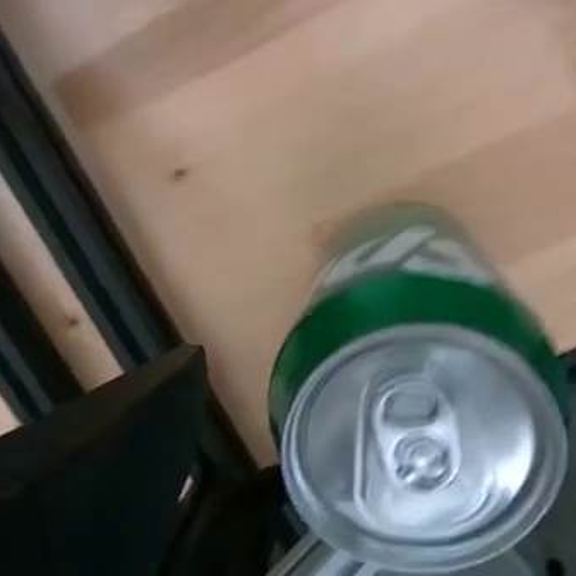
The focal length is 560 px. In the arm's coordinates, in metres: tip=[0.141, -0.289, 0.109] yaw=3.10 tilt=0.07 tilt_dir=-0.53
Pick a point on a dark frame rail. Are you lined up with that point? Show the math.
Dark frame rail: at (79, 230)
Going straight down, the gripper lands at: (395, 357)
Offset right in the image ≈ -0.121 m
Offset up in the image ≈ 0.002 m
Image right, in the arm's axes = (cos(yaw), sin(yaw)) = (cos(3.10), sin(3.10)) = (-0.999, 0.042)
Image up, in the arm's axes = (-sin(yaw), cos(yaw)) = (-0.042, -0.999)
Move = offset right × image right + offset up × image up = -0.121 × (-0.999, 0.042) + 0.002 × (-0.042, -0.999) = (0.121, -0.007) m
Target = tip + move = (0.141, -0.289) + (0.121, -0.007) = (0.262, -0.296) m
Distance to move = √(0.121² + (-0.007)²) = 0.121 m
Lined up (within 0.02 m)? 0.121 ≥ 0.02, so no
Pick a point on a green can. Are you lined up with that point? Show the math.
Green can: at (417, 448)
Going straight down, the gripper lands at: (395, 357)
Offset right in the image ≈ 0.005 m
Offset up in the image ≈ -0.018 m
Image right, in the arm's axes = (cos(yaw), sin(yaw)) = (cos(3.10), sin(3.10)) = (-0.999, 0.042)
Image up, in the arm's axes = (-sin(yaw), cos(yaw)) = (-0.042, -0.999)
Move = offset right × image right + offset up × image up = 0.005 × (-0.999, 0.042) + (-0.018) × (-0.042, -0.999) = (-0.004, 0.018) m
Target = tip + move = (0.141, -0.289) + (-0.004, 0.018) = (0.137, -0.271) m
Distance to move = √((-0.004)² + 0.018²) = 0.018 m
Lined up (within 0.02 m)? 0.018 < 0.02, so yes
